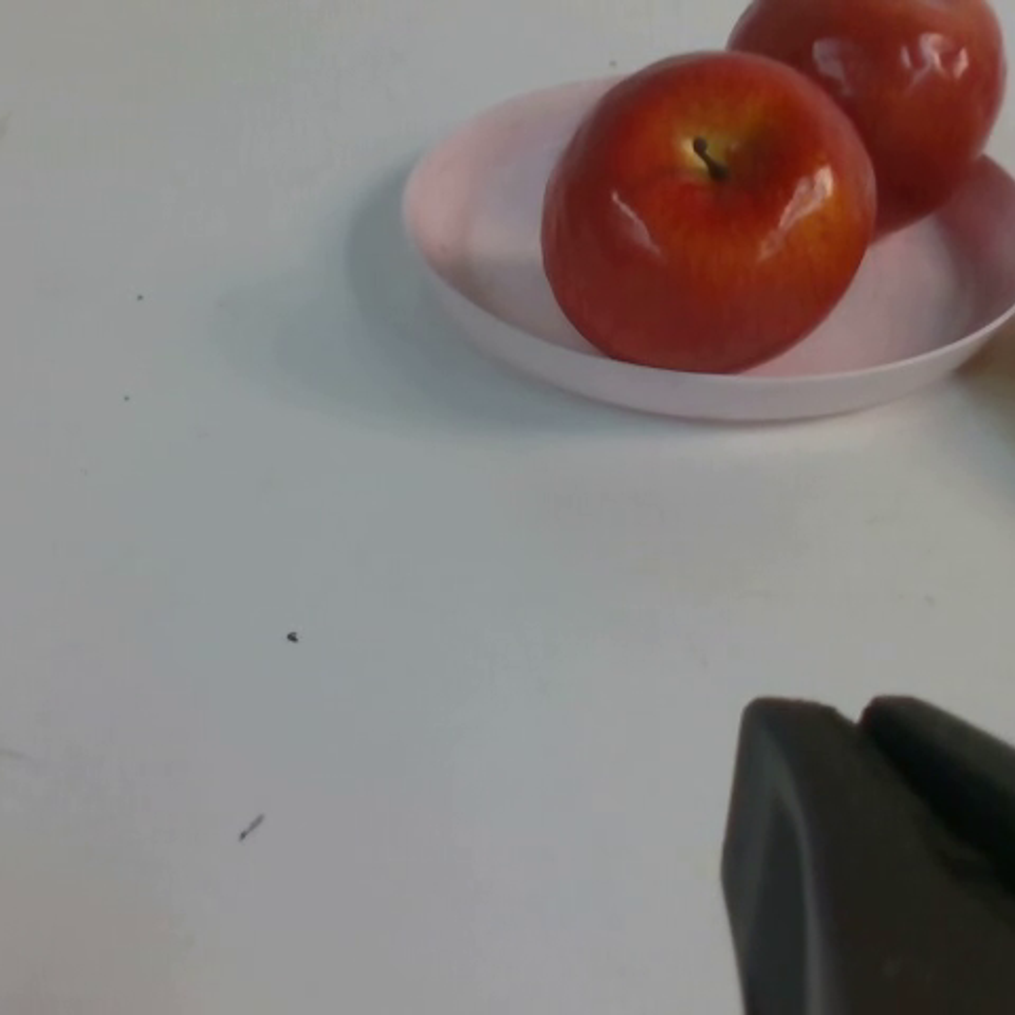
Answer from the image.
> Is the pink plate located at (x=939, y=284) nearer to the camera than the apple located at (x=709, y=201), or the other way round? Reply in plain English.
From the camera's viewpoint, the closer of the apple located at (x=709, y=201) and the pink plate located at (x=939, y=284) is the apple.
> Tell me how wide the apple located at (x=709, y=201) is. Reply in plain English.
A gripper closing on the apple located at (x=709, y=201) needs an opening of about 78 mm.
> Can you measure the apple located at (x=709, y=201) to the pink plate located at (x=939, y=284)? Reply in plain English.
The apple located at (x=709, y=201) and the pink plate located at (x=939, y=284) are 113 mm apart.
